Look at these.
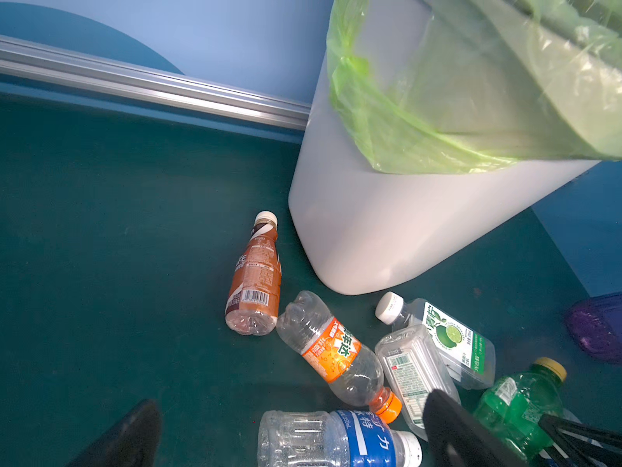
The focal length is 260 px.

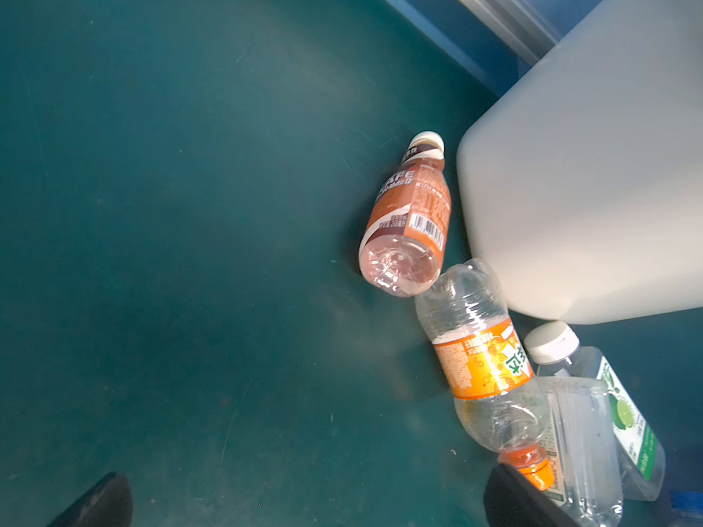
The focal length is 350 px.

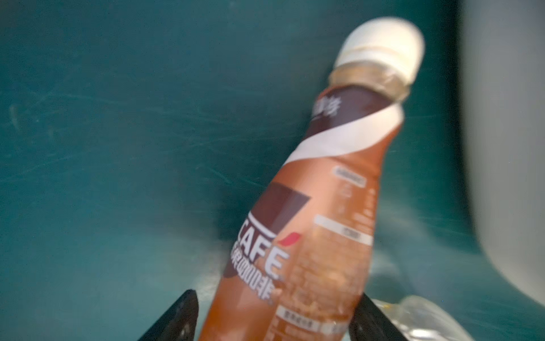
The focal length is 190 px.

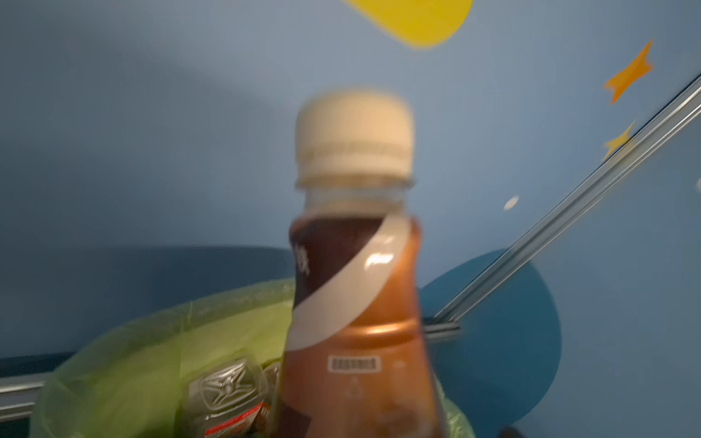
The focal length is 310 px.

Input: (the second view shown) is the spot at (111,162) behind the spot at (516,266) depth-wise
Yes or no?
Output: no
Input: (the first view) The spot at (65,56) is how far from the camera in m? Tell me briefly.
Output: That's 0.31 metres.
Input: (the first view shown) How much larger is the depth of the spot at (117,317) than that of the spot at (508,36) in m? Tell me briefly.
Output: The gap is 0.13 metres.
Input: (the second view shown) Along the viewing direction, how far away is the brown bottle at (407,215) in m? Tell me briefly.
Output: The brown bottle at (407,215) sits about 0.24 metres away.
